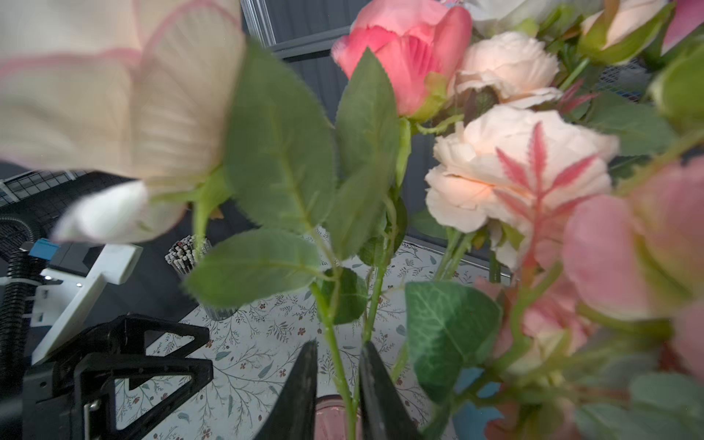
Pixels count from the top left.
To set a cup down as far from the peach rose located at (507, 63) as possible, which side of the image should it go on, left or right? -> Left
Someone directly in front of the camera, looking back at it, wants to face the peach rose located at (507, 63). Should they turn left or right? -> Left
